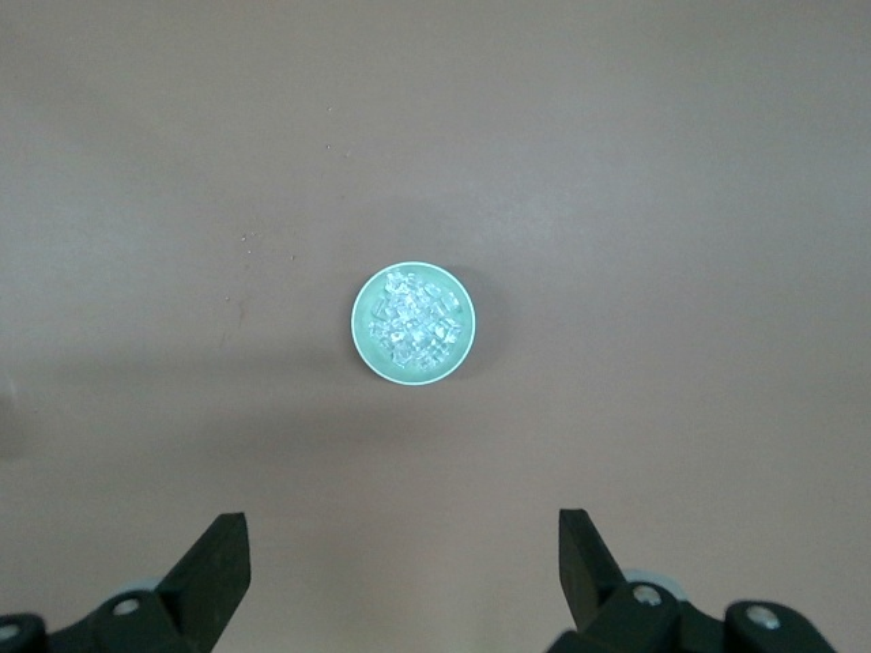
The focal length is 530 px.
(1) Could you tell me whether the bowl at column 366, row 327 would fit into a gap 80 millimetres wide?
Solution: No
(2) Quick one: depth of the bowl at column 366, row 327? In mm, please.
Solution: Approximately 599 millimetres
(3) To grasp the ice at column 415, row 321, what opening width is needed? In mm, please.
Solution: Approximately 102 millimetres
